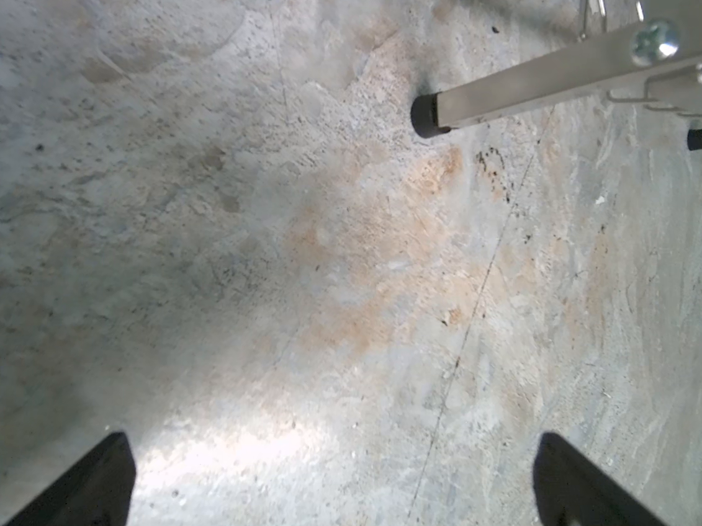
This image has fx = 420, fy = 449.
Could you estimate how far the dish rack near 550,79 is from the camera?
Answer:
12.0 cm
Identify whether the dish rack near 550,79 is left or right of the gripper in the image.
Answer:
right
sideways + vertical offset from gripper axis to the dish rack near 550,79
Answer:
6.4 cm right; 6.6 cm up
